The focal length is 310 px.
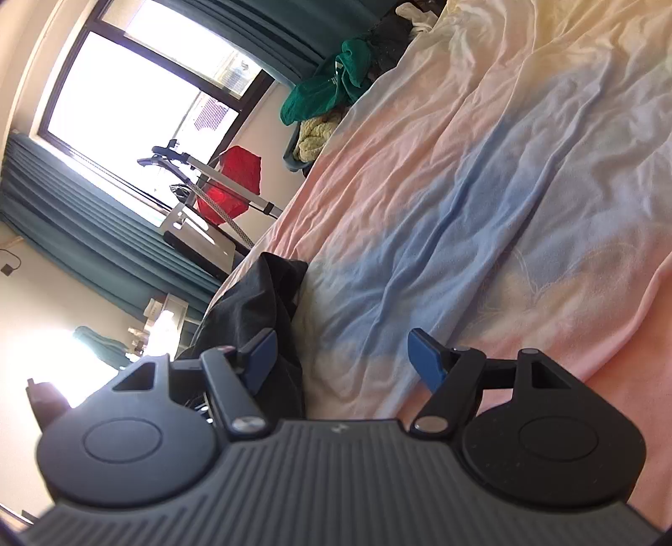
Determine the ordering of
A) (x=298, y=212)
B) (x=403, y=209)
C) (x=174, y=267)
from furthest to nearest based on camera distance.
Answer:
(x=174, y=267) → (x=298, y=212) → (x=403, y=209)

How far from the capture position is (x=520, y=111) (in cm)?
26.5

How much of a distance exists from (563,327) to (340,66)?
1.346 metres

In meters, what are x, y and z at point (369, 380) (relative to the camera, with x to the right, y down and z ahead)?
(0.025, 0.106, 0.264)

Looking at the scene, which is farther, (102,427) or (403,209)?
(403,209)

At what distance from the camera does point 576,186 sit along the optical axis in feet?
0.585

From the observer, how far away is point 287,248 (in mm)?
570

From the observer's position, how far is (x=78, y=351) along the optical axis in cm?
131.0

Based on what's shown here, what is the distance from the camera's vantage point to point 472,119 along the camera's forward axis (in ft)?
1.085

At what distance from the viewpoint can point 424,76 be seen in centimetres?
46.8

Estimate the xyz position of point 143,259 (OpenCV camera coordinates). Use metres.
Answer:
(-1.291, -0.005, 1.753)

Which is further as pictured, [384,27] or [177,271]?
[177,271]

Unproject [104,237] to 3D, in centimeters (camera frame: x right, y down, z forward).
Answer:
(-154.0, -15.3, 161.1)

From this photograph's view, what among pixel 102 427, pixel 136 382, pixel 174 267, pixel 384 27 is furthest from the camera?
pixel 174 267

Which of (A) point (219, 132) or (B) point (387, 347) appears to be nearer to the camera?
(B) point (387, 347)

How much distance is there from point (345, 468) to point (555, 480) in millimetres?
38

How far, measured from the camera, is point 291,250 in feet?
1.841

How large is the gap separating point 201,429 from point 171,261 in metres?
2.032

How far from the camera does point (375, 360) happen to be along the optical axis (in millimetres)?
271

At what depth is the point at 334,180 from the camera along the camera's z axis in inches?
21.04

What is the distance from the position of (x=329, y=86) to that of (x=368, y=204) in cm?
116.0

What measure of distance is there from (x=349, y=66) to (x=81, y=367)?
2.086m

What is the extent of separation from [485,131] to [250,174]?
4.086 ft
